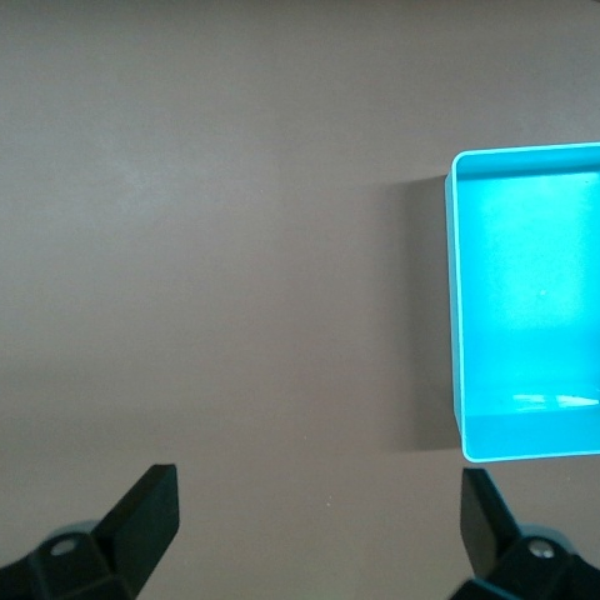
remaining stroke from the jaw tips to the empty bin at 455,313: 39.1 cm
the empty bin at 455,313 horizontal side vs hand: Right
